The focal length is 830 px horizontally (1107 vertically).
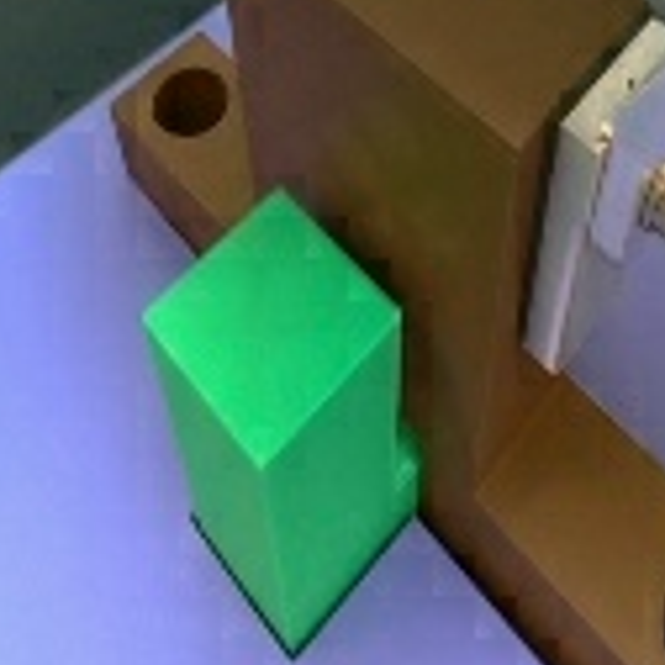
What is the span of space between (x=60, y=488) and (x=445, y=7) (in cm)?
11.7

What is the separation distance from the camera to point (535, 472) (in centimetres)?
16.3

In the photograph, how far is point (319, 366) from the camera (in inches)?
5.00

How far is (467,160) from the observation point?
11.1 cm

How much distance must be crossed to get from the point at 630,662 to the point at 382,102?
0.09m

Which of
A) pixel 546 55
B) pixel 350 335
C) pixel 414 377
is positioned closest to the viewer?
pixel 546 55

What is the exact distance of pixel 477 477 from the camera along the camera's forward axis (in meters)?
0.16

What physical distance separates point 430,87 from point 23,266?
5.36 inches

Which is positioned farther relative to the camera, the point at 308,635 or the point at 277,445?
the point at 308,635

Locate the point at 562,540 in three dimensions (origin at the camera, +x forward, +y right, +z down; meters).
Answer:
(0.156, 0.044, 0.030)

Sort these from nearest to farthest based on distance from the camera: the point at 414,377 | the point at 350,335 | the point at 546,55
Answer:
the point at 546,55 → the point at 350,335 → the point at 414,377

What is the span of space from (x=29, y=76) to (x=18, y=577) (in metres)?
0.17

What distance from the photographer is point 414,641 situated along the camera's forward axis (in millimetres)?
163

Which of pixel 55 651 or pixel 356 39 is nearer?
pixel 356 39

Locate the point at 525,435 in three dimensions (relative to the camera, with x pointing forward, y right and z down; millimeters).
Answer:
(166, 39, 16)

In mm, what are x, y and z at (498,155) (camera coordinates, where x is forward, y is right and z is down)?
(105, 22, -17)

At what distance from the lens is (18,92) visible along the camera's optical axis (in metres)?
0.30

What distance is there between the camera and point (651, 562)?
0.504 ft

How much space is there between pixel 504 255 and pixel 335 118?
0.112ft

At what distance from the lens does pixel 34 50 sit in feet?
0.98

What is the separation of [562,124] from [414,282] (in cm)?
3.7

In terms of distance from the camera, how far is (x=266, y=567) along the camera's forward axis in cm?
14.4

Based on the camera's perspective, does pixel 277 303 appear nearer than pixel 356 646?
Yes
